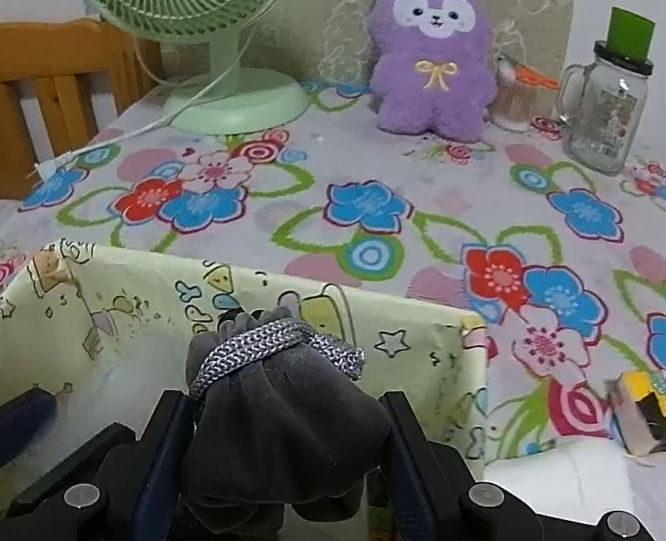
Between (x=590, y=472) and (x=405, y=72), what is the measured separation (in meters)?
0.41

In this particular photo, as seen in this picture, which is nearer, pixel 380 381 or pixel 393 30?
pixel 380 381

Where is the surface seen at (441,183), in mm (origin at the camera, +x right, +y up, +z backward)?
(101, 80, -427)

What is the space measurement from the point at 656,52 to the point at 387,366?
2.021ft

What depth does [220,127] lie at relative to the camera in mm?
481

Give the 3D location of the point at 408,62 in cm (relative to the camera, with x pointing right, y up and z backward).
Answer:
(8.3, 21.7, -46.4)

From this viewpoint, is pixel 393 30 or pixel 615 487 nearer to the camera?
pixel 615 487

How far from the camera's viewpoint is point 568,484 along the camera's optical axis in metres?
0.19

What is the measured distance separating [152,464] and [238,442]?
0.02 m

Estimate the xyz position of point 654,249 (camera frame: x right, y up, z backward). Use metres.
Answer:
(0.308, 0.022, -0.379)

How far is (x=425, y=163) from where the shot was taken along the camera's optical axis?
1.484ft

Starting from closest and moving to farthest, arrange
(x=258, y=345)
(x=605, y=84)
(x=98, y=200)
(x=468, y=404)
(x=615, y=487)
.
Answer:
(x=258, y=345), (x=468, y=404), (x=615, y=487), (x=98, y=200), (x=605, y=84)

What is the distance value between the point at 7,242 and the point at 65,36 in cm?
40.2

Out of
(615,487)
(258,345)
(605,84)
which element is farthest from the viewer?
(605,84)

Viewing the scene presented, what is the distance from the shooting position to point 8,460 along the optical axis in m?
0.12

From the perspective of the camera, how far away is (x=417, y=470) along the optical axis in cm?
8.5

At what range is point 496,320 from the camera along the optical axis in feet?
1.00

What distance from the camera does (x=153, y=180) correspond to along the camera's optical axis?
1.356ft

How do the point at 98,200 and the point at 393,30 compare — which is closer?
the point at 98,200

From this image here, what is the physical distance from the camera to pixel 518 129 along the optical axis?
533 millimetres

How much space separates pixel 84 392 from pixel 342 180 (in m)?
0.28

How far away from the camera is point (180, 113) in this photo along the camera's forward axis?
0.49 meters

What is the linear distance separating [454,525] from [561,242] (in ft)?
1.17
